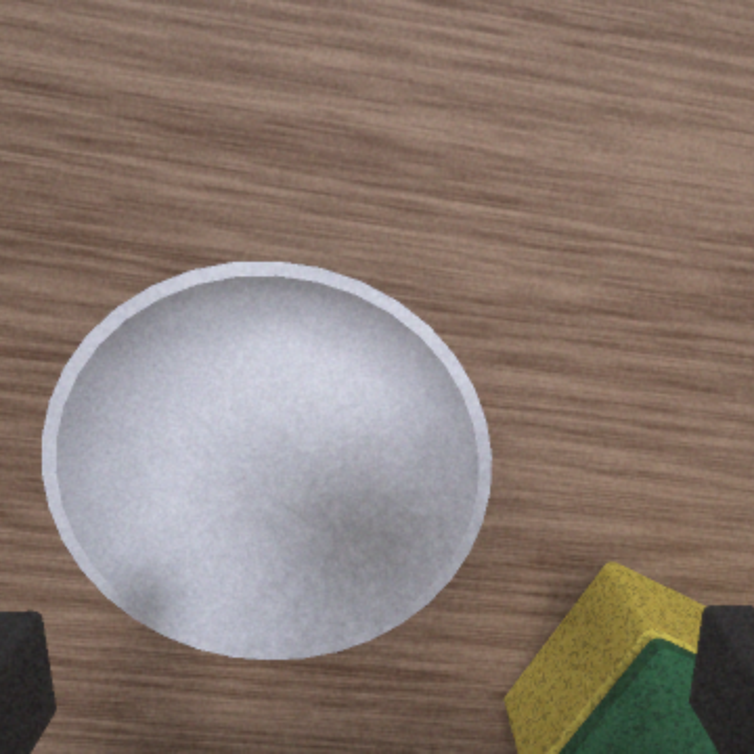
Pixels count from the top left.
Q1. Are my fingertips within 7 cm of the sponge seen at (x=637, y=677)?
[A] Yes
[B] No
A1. B

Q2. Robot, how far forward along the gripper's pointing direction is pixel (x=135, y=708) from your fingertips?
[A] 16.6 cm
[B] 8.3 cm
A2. B

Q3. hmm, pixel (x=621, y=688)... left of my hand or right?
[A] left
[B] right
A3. B

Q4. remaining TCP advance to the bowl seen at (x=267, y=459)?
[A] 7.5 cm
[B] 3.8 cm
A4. A

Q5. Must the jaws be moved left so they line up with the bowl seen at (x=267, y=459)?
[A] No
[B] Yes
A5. B

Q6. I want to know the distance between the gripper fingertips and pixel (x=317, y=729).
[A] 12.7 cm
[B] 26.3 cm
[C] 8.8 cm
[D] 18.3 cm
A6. A

